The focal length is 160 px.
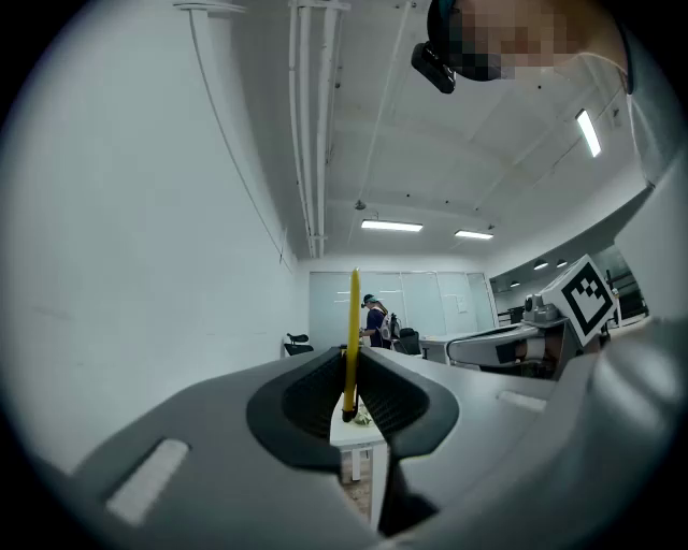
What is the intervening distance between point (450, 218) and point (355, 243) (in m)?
2.48

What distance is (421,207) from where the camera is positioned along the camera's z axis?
3.18m

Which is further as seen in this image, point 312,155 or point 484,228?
point 484,228

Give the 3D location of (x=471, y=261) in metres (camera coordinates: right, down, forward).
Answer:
(3.776, -0.278, 4.185)

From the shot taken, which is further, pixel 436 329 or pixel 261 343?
pixel 436 329

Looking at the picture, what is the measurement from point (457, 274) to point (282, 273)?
433.7cm

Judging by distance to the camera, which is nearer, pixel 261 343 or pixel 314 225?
pixel 261 343

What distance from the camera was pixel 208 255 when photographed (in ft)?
2.38

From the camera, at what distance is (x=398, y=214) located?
3406 mm

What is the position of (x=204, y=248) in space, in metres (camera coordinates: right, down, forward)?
(-0.751, -0.117, 0.695)

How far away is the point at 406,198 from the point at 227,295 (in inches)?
139.98

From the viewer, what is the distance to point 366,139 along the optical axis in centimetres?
208.6

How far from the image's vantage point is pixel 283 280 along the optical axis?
2.31m

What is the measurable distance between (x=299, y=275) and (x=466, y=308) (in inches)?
168.10

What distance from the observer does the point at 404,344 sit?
2853 millimetres

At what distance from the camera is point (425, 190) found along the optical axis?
299.9 cm

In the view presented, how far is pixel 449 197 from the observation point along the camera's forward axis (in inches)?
122.32
